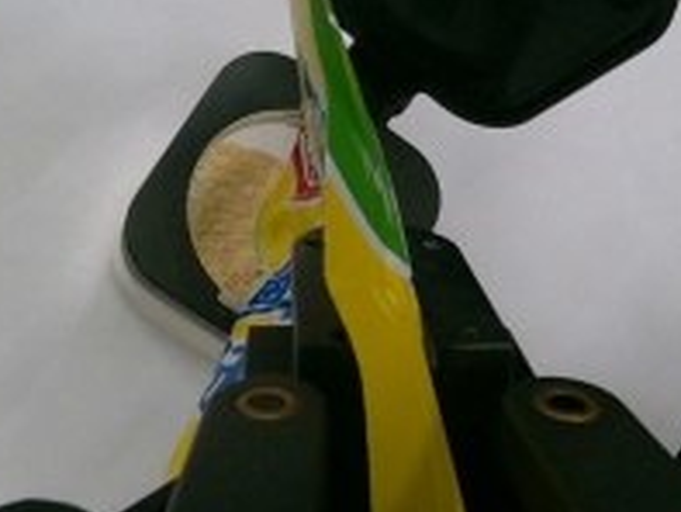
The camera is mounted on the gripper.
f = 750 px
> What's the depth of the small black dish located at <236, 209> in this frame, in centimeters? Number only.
20.5
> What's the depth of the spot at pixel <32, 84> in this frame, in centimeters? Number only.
26.0
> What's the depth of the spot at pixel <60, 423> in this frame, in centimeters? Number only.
25.0
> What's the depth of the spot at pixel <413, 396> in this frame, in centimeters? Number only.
8.3
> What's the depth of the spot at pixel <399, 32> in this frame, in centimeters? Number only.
19.5
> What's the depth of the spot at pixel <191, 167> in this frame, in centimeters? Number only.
19.4
